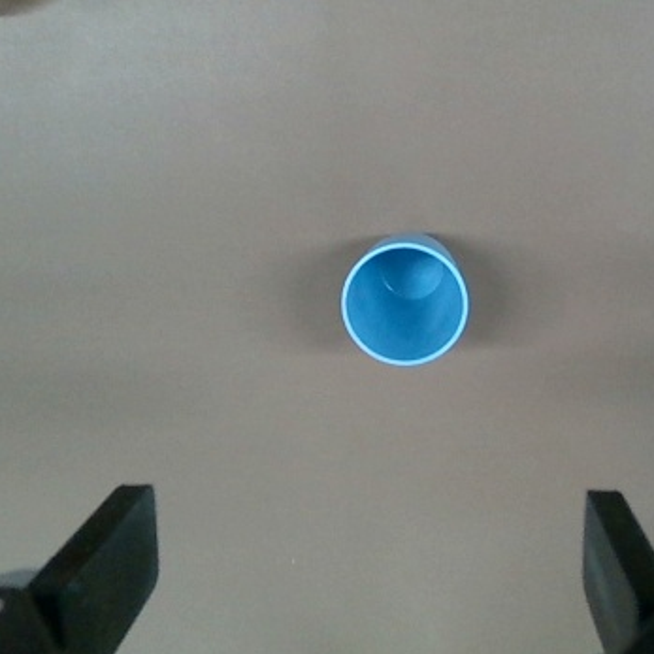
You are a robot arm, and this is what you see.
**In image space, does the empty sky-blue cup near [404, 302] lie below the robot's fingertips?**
No.

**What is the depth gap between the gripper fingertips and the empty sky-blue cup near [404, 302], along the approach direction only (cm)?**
~38.6 centimeters.

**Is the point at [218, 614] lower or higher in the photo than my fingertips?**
Lower.

